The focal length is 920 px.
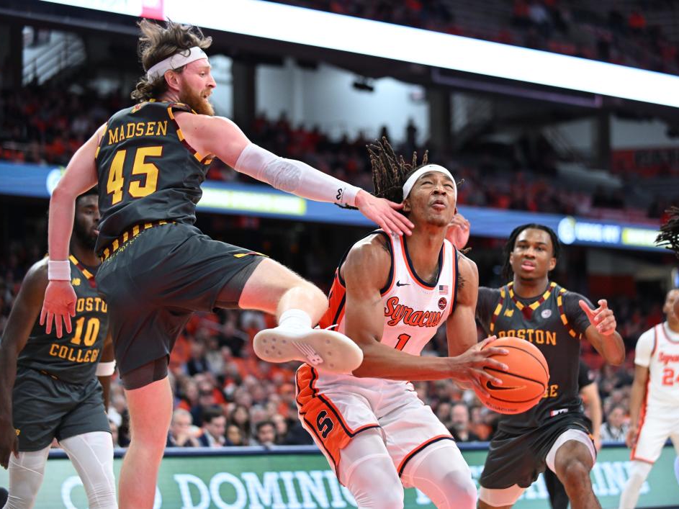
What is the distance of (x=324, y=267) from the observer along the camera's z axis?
23437 millimetres

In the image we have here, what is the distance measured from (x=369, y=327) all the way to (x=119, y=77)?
19933 millimetres

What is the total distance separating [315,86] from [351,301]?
23.2 meters

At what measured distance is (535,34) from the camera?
24311mm

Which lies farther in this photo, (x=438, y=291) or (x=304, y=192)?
(x=438, y=291)

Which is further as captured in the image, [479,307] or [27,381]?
[479,307]

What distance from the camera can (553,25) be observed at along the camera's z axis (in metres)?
26.7

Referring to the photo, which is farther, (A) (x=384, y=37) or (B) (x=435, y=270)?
(A) (x=384, y=37)

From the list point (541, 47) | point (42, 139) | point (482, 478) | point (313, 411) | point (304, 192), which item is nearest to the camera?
point (304, 192)

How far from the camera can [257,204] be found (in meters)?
17.1

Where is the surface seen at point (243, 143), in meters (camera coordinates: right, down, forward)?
(-0.43, -0.49, 4.08)

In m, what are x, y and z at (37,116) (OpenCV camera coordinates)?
(-5.68, -2.59, 17.25)

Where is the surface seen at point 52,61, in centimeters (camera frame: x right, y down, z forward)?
(-686, -461, 2189)

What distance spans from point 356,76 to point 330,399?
76.2ft

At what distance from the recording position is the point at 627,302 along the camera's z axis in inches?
1053

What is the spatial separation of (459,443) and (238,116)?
50.2ft

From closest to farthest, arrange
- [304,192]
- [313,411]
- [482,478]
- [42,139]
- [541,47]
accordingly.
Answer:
[304,192], [313,411], [482,478], [42,139], [541,47]

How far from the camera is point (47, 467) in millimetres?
7302

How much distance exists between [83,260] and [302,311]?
2663 millimetres

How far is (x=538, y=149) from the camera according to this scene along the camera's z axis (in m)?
29.4

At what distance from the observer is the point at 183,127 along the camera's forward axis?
4107 mm

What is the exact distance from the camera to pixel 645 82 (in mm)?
20456

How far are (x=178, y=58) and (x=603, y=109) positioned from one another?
20134 mm
